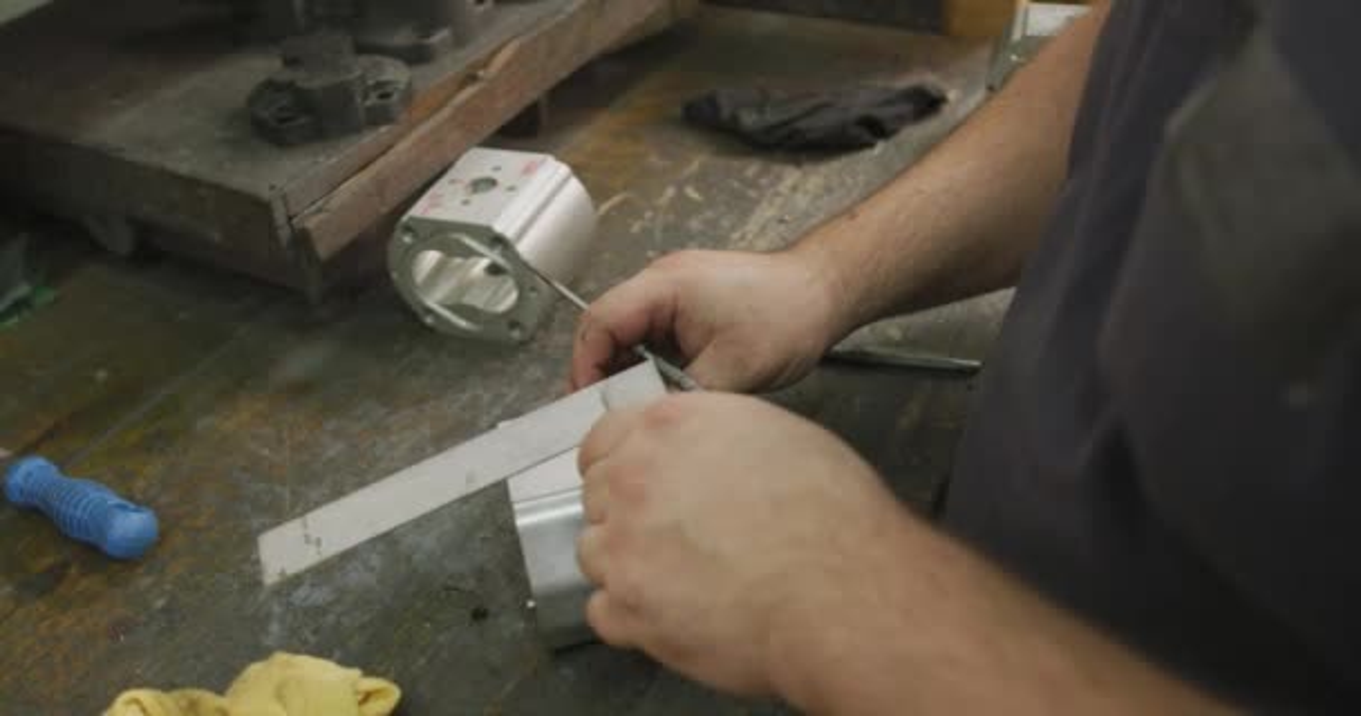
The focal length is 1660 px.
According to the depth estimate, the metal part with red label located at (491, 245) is 72.8 cm from the camera.
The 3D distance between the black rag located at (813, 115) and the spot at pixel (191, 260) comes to 32.5 cm.
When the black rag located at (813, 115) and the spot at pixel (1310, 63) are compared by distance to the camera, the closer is the spot at pixel (1310, 63).
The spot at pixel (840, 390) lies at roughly 71.8 cm from the camera.
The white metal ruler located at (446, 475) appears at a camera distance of 64.2 cm.
